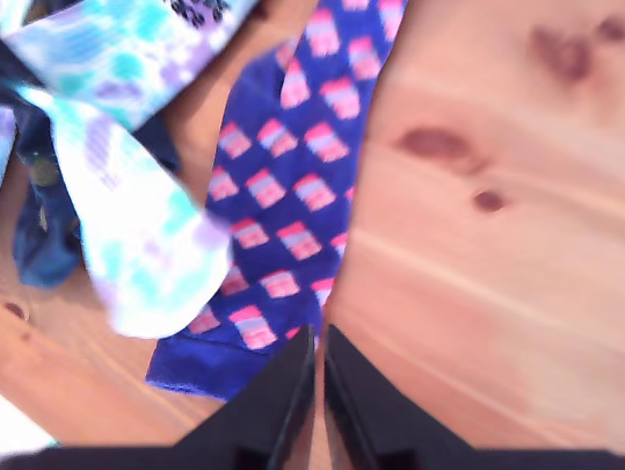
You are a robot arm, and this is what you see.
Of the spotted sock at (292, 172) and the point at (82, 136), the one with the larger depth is the spotted sock at (292, 172).
